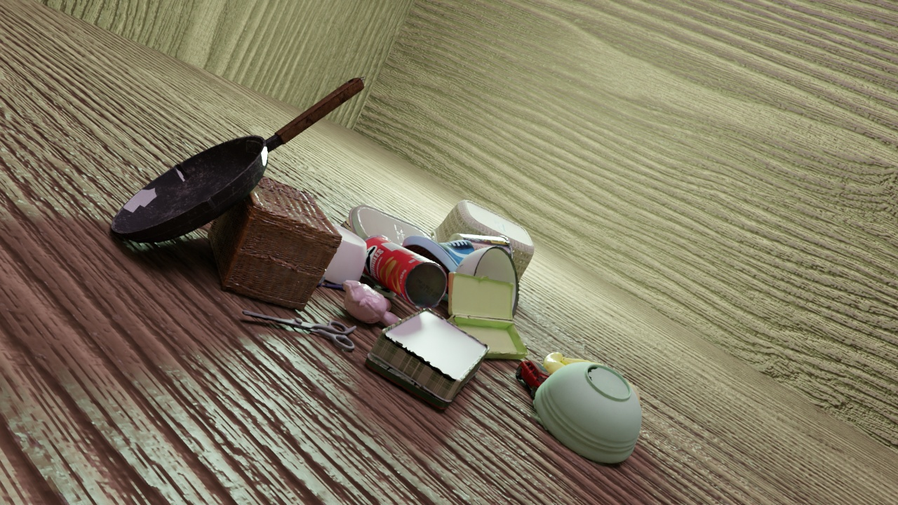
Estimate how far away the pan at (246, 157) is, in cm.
79.7
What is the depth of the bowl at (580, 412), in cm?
87.0
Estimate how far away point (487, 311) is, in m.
1.011
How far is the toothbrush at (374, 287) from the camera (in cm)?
97.7
